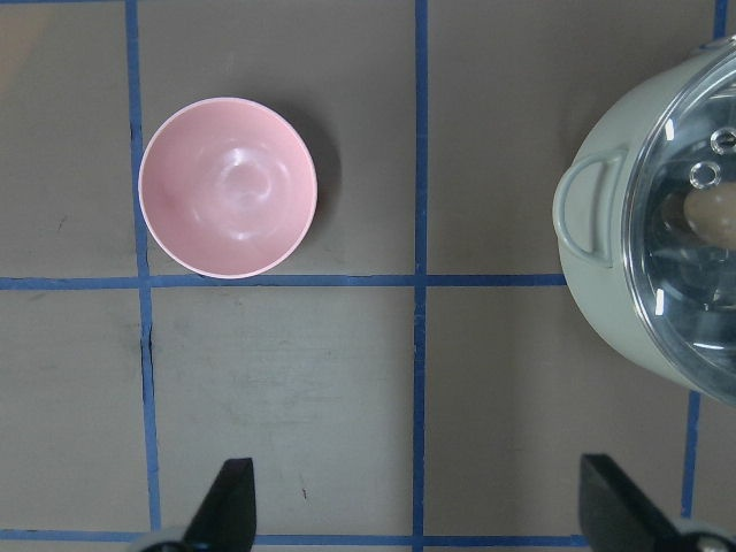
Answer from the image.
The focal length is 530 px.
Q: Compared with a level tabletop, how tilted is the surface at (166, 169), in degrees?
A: 65
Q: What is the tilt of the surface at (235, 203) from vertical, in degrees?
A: 88
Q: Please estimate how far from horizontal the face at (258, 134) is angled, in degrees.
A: 54
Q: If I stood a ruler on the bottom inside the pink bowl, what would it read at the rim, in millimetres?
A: 47
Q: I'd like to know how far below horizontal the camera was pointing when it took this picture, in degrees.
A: 84
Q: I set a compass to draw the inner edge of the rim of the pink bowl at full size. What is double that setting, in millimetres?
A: 125
